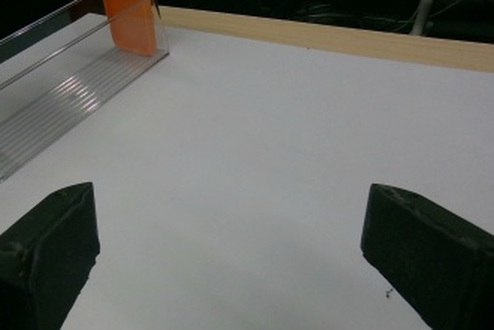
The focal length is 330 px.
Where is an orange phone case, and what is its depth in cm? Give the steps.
Pixel: (132, 26)
Opposite edges: (111, 27), (154, 27)
Size in the image = 154 - 111 = 43 px
True size: about 4.9 cm
Distance from the camera = focal length * true size / size in the image = 330 * 4.9 / 43 = 37.6 cm
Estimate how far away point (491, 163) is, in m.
0.22
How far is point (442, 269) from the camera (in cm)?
6.8
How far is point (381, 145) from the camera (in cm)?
24.6
